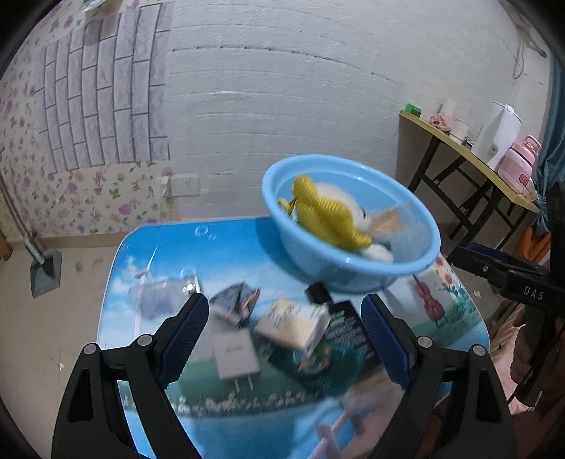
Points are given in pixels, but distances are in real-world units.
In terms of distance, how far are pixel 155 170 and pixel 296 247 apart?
2.315ft

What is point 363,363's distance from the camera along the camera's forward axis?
166 millimetres

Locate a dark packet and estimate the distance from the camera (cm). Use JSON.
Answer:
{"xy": [348, 334], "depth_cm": 20.2}

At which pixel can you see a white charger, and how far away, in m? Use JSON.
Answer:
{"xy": [235, 355], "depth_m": 0.171}

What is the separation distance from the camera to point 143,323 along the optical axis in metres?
0.193

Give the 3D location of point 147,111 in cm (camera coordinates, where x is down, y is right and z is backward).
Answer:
(-40.7, -44.5, -52.0)

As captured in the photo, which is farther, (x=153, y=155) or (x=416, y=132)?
(x=416, y=132)

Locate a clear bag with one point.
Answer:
(155, 298)

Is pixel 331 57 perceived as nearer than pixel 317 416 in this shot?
No

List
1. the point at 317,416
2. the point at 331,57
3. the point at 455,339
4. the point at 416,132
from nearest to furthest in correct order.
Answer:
the point at 317,416, the point at 455,339, the point at 331,57, the point at 416,132

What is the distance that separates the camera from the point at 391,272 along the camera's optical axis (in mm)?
180

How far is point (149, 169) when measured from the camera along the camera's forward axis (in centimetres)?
67.2

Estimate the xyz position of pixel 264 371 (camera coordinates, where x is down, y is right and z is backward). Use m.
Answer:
(0.134, -0.019, -0.184)

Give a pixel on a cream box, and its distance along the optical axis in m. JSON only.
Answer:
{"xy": [291, 320], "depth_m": 0.194}

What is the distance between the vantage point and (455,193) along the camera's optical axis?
3.679 ft

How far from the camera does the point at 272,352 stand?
199 millimetres

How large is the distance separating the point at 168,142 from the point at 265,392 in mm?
758

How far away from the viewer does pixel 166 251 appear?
27.4cm

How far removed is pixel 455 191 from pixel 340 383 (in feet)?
4.976

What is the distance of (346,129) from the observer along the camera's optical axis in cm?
73.3

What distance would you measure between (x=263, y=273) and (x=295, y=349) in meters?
0.118
